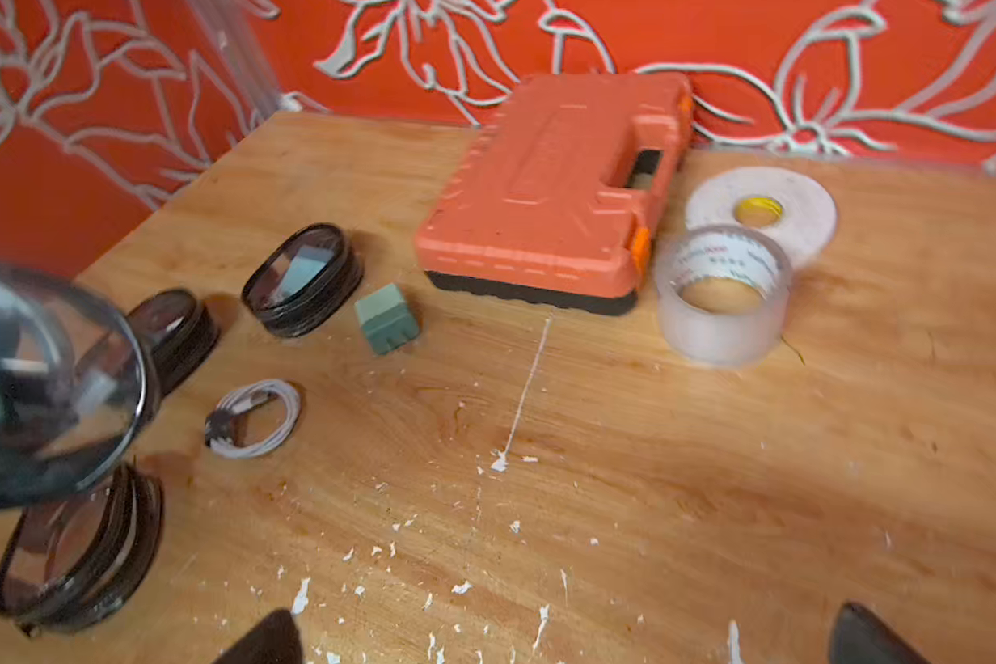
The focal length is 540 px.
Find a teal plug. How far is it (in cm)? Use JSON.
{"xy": [389, 323], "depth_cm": 43.3}
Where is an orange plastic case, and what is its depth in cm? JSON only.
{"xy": [540, 229], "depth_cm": 43.0}
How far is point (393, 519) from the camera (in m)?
0.355
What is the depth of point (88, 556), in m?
0.329
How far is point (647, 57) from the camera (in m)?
0.553
